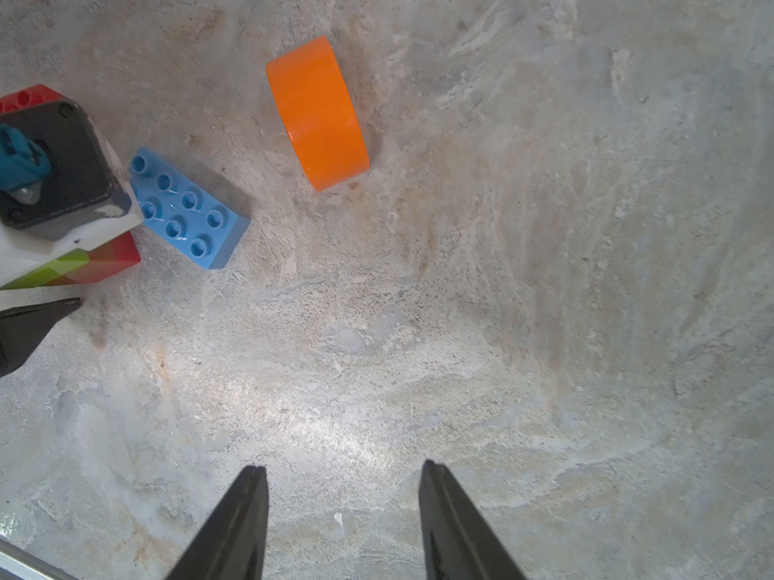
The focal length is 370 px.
1. What's the approach-axis offset to the blue studded plastic brick @ 187,215 from the fingertips?
Roughly 120 millimetres.
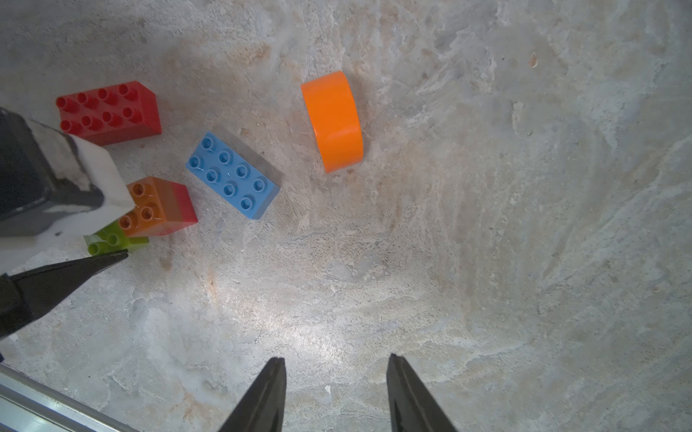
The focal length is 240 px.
2. What's the approach-axis offset to the orange half-round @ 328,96 from the fingertips?
Roughly 123 millimetres.
